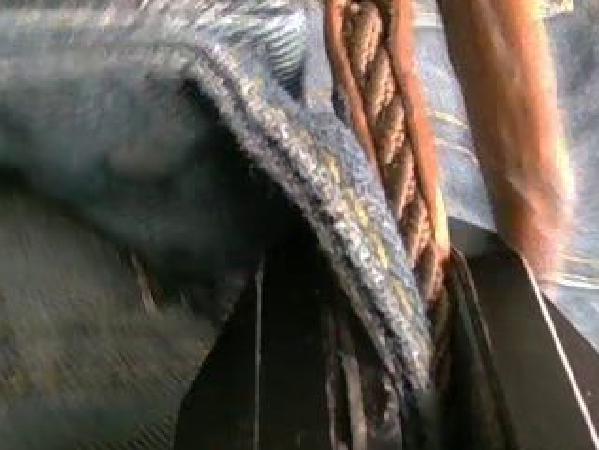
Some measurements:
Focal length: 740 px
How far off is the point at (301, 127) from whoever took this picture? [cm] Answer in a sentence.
The distance between the lens and the point at (301, 127) is 7.0 cm.
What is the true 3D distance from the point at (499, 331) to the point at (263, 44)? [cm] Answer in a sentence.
The distance of the point at (499, 331) from the point at (263, 44) is about 3.6 cm.
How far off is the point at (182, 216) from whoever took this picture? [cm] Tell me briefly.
The scene depth at the point at (182, 216) is 8.5 cm.
